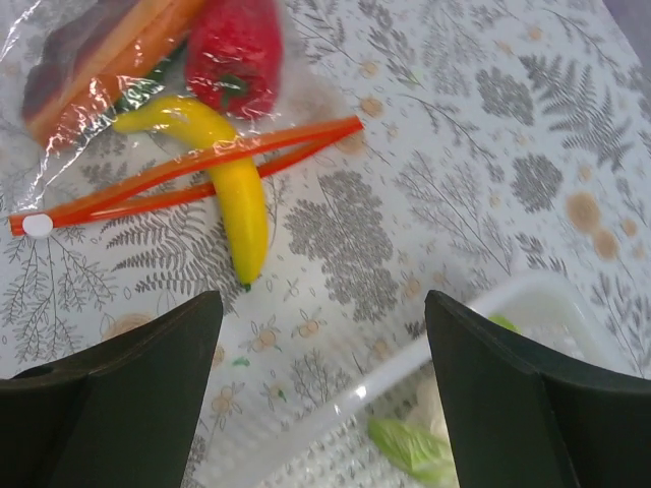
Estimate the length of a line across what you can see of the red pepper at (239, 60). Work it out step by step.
Actual size ≈ 6.6 cm
Endpoints: (187, 60), (281, 60)
Size in pixels = 281 − 187 = 94 px
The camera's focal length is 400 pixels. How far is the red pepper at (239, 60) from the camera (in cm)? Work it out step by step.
Depth = focal length × actual size / size in pixels = 400 × 6.6 / 94 = 28.1 cm
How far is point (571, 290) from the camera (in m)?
0.260
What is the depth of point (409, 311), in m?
0.344
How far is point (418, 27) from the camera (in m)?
0.385
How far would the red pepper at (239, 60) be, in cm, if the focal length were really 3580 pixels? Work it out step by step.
Depth = focal length × actual size / size in pixels = 3580 × 6.6 / 94 = 251.4 cm
